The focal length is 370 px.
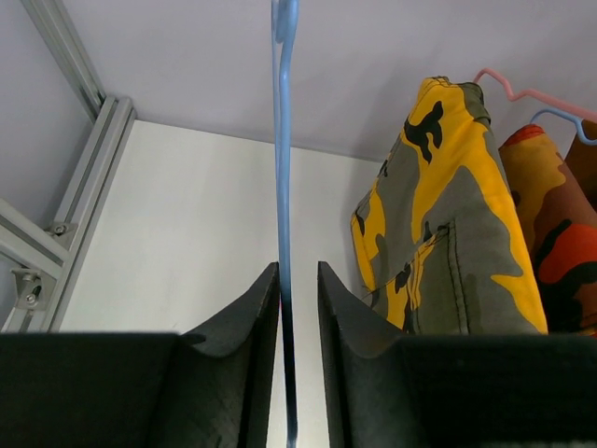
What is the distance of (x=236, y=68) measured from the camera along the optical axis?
0.517 m

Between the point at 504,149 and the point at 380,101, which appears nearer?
the point at 504,149

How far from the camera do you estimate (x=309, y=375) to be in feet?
1.544

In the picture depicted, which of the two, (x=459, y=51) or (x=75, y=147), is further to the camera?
(x=75, y=147)

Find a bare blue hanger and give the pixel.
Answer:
(283, 141)

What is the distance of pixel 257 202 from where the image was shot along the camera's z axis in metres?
0.577

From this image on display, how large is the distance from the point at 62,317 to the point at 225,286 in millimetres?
210

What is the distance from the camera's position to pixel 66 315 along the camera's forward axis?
471 millimetres

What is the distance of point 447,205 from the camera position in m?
0.303

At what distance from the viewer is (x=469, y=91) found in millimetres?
325

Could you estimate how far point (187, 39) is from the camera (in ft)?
1.595

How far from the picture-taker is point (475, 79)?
43.3cm

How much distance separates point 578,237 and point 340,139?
1.330 ft

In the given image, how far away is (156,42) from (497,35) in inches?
17.29

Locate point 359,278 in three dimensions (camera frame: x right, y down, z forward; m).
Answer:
(0.075, 0.067, 0.476)

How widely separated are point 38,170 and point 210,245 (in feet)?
0.833

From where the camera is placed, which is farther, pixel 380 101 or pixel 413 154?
pixel 380 101

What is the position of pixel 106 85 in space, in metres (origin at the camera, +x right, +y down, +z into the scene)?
(-0.310, -0.225, 0.574)
